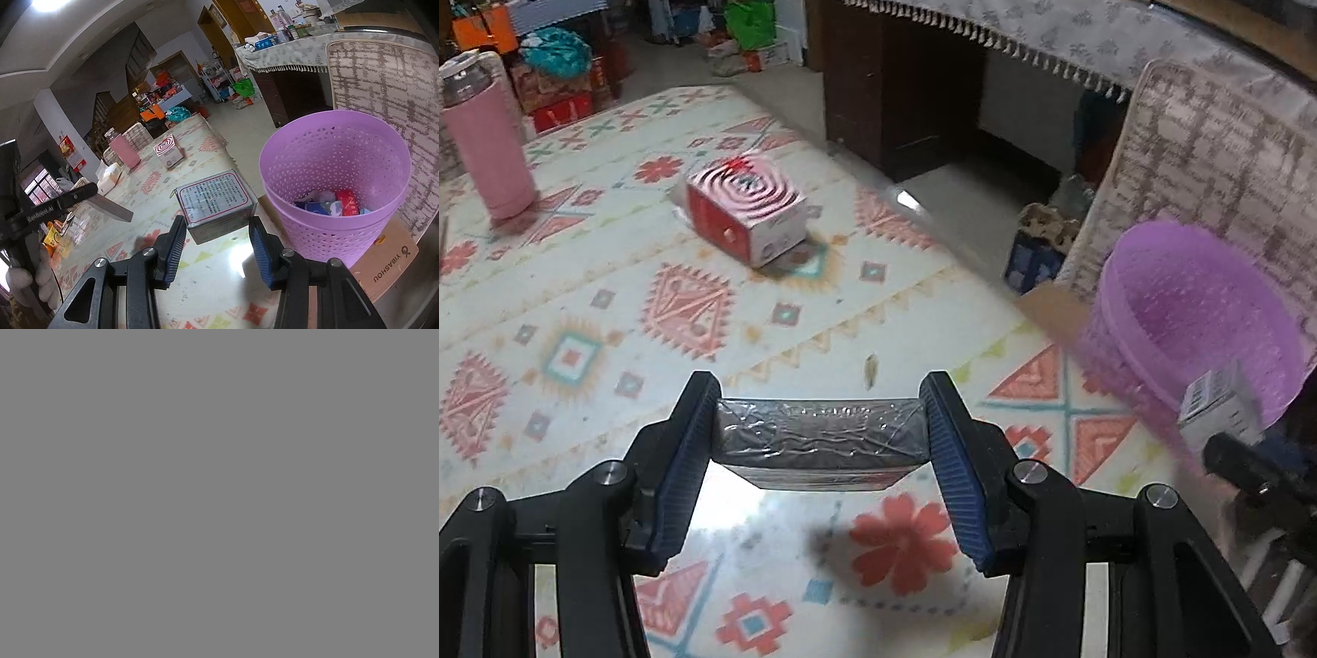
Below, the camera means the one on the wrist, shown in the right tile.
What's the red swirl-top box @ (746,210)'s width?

about 8.2 cm

